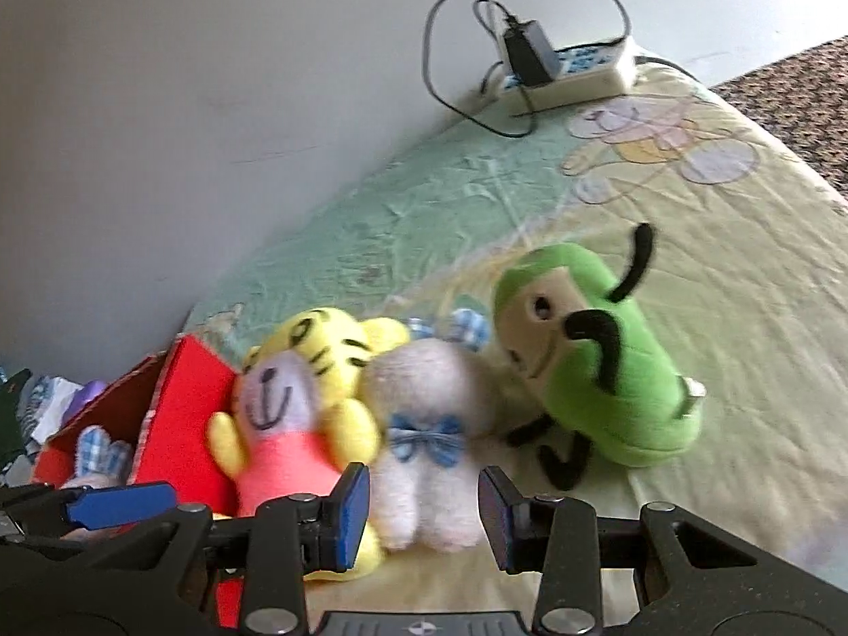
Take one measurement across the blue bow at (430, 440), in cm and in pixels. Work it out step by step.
Actual size ≈ 4.0 cm
Endpoints: (387, 440), (464, 441)
Size in the image = sqrt((464 - 387)^2 + (441 - 440)^2) = 77 px
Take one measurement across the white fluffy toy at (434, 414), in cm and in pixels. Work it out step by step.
Actual size ≈ 11.4 cm
Endpoints: (429, 336), (443, 551)
Size in the image = sqrt((443 - 429)^2 + (551 - 336)^2) = 215 px
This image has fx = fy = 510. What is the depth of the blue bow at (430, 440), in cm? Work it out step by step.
Distance = focal length * actual size / size in the image = 510 * 4.0 / 77 = 26.5 cm
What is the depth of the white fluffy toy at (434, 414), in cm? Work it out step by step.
Distance = focal length * actual size / size in the image = 510 * 11.4 / 215 = 27.0 cm
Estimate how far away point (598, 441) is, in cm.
21.3
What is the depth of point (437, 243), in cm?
45.9
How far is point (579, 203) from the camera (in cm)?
37.8
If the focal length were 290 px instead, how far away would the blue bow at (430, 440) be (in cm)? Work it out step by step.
Distance = focal length * actual size / size in the image = 290 * 4.0 / 77 = 15.1 cm
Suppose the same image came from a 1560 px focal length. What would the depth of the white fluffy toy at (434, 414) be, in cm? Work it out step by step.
Distance = focal length * actual size / size in the image = 1560 * 11.4 / 215 = 82.7 cm
